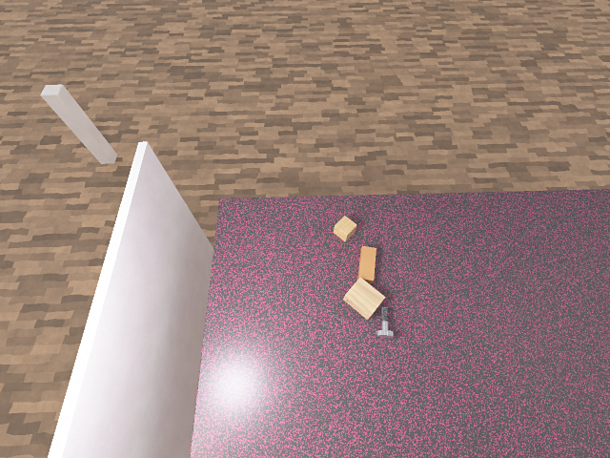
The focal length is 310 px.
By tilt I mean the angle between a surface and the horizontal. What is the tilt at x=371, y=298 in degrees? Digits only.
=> 0
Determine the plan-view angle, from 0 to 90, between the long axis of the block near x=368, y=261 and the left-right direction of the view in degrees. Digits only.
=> 80
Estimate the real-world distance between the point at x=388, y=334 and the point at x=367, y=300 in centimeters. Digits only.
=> 9.0
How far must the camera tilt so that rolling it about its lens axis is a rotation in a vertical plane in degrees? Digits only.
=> 62
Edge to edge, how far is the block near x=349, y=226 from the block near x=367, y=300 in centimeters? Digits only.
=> 11.8
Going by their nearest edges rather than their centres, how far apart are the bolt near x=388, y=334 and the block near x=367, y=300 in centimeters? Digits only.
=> 0.9
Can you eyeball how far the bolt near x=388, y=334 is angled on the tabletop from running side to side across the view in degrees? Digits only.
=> 84
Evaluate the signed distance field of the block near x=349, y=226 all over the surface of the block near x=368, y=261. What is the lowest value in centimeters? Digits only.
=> 4.7
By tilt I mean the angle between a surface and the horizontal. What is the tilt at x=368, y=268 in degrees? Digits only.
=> 0
